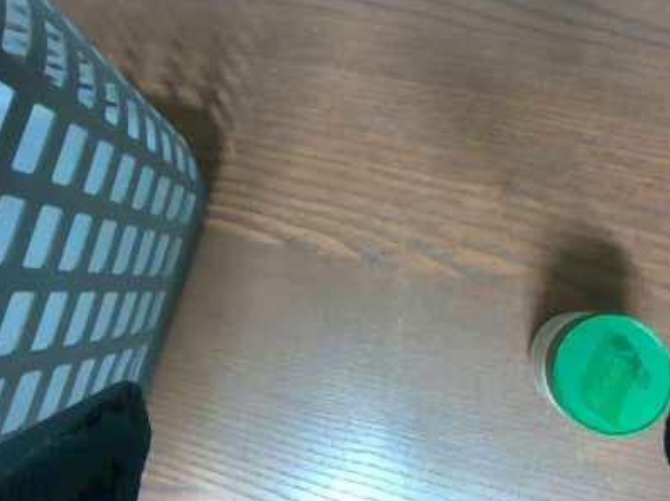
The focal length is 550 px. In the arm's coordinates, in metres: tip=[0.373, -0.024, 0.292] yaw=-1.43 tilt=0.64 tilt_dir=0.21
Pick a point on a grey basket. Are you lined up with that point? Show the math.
Grey basket: at (32, 203)
Where the gripper would land, going straight down: (419, 346)
Offset right in the image ~ -0.146 m
Offset up in the image ~ 0.059 m
Image right, in the arm's axes = (cos(yaw), sin(yaw)) = (cos(-1.43), sin(-1.43)) = (0.140, -0.990)
Image up, in the arm's axes = (-sin(yaw), cos(yaw)) = (0.990, 0.140)
Move = offset right * image right + offset up * image up = -0.146 * (0.140, -0.990) + 0.059 * (0.990, 0.140) = (0.038, 0.153) m
New position = tip + move = (0.373, -0.024) + (0.038, 0.153) = (0.411, 0.129) m
Distance to move = sqrt(0.038**2 + 0.153**2) = 0.158 m
Lined up (within 0.02 m)? 0.158 >= 0.02, so no
